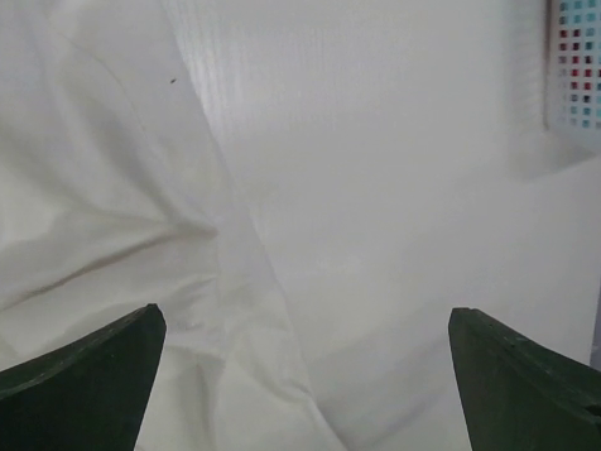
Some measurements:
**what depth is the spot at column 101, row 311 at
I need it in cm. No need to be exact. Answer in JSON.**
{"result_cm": 25}

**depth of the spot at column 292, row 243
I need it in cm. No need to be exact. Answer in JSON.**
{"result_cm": 32}

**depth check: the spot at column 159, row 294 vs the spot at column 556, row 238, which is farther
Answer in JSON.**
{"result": "spot at column 556, row 238"}

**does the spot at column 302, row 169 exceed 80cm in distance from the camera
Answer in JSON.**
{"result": false}

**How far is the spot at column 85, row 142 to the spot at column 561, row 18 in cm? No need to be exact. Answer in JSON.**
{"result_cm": 39}

